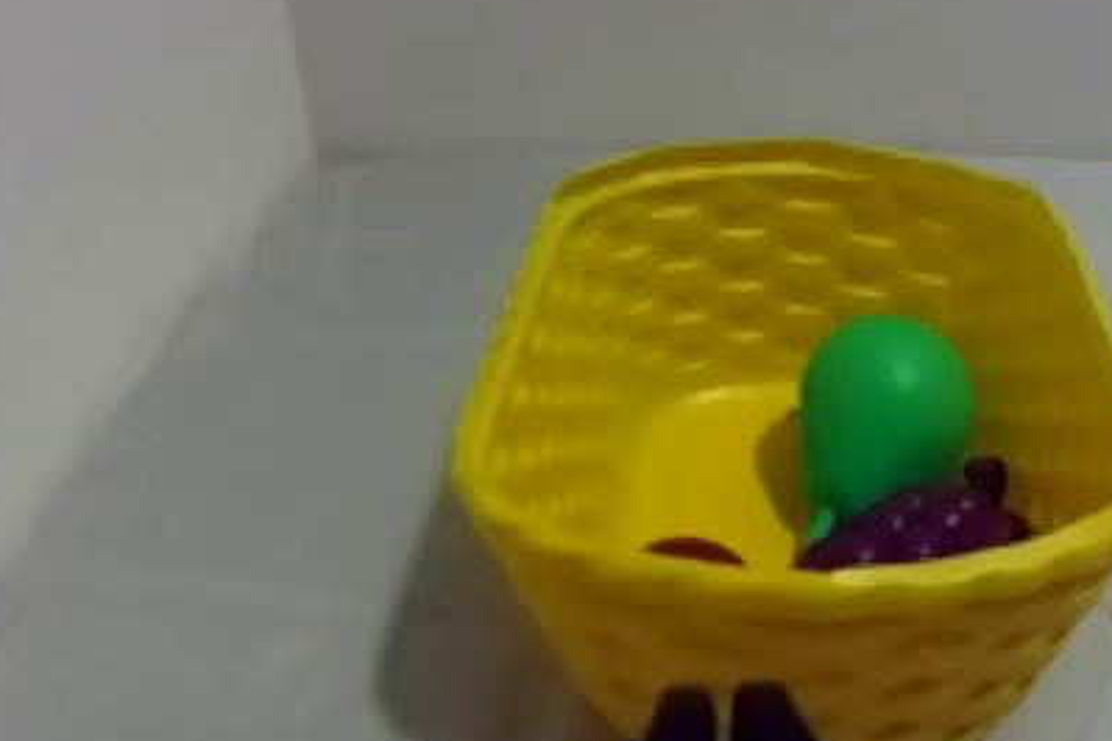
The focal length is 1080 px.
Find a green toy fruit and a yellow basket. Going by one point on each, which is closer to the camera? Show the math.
Green toy fruit: at (887, 405), depth ≈ 35.1 cm
Yellow basket: at (720, 246), depth ≈ 41.4 cm
Compare the depths: 35.1 < 41.4
Closer to the camera: green toy fruit
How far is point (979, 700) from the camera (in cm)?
27.5
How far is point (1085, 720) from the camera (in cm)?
32.4
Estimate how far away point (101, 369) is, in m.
0.466
